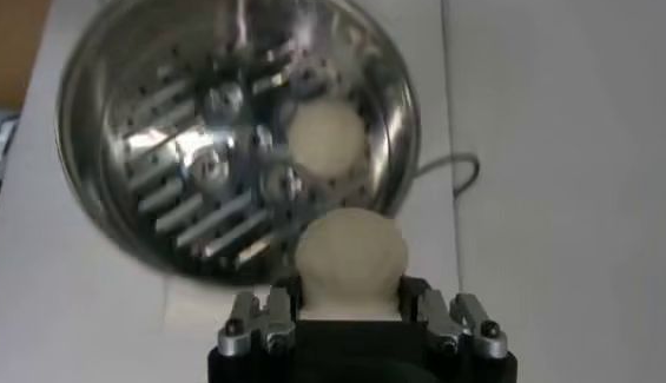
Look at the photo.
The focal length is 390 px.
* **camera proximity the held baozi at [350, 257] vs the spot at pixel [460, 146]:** the held baozi at [350, 257]
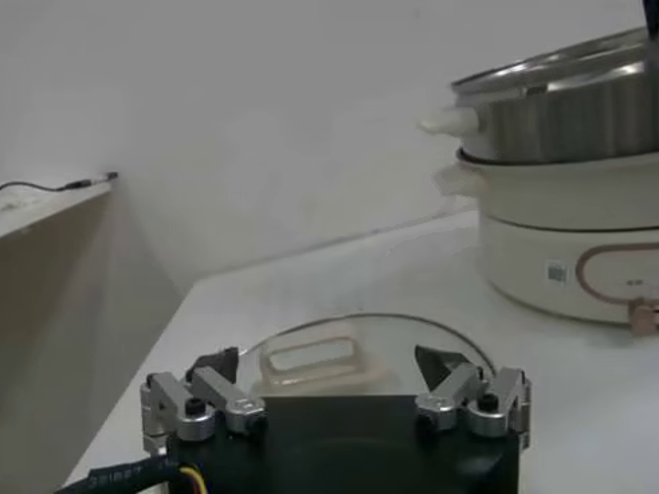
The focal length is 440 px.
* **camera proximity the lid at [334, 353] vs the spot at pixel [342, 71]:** the lid at [334, 353]
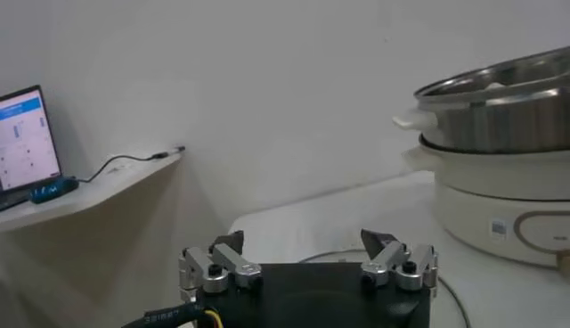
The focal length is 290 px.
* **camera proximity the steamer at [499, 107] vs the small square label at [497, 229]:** the steamer
